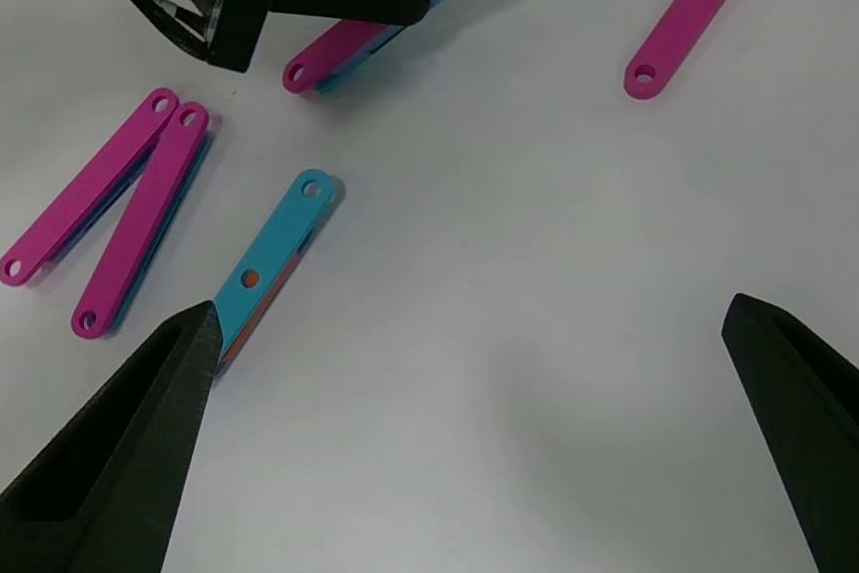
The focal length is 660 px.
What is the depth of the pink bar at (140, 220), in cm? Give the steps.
Real span ≈ 12.8 cm
Edge pixels: (84, 337), (198, 104)
Span in the image = sqrt((198 - 84)^2 + (337 - 104)^2) = 259 px
Depth = focal length * real span / span in the image = 660 * 12.8 / 259 = 32.6 cm
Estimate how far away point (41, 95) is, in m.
0.37
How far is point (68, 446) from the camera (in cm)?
8.8
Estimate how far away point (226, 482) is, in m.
0.29
